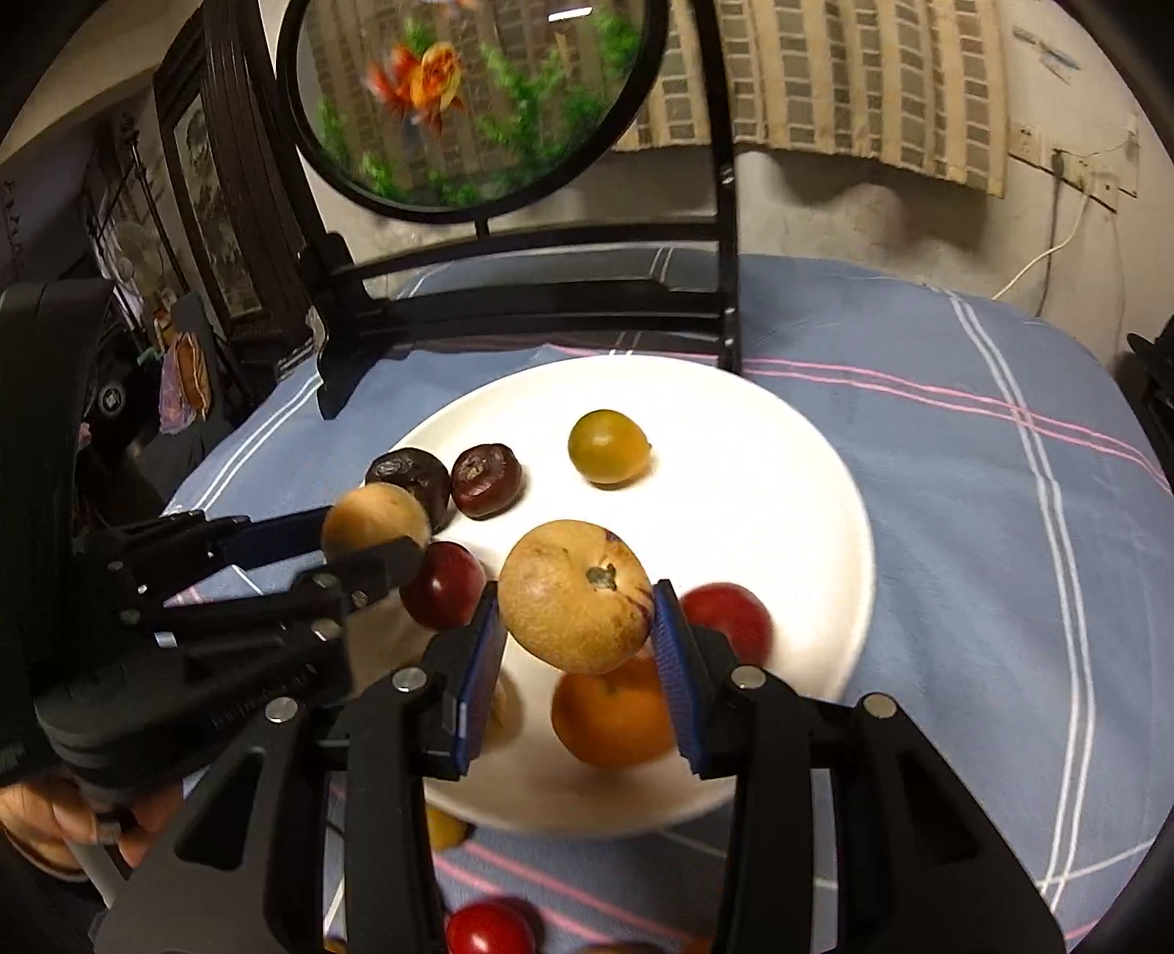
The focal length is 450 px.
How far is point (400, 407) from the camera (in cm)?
32.9
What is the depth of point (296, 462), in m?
0.32
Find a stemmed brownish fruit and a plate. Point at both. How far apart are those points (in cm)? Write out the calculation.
Stemmed brownish fruit: at (577, 595), depth ~ 9.9 cm
Plate: at (771, 456), depth ~ 21.2 cm
Offset in the image plane ~ 10.3 cm
Depth offset = 21.2 - 9.9 = 11.3 cm
Straight-line distance = sqrt(offset in the image plane**2 + depth offset**2) = sqrt(10.3**2 + 11.3**2) = 15.3 cm
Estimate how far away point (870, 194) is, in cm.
59.4
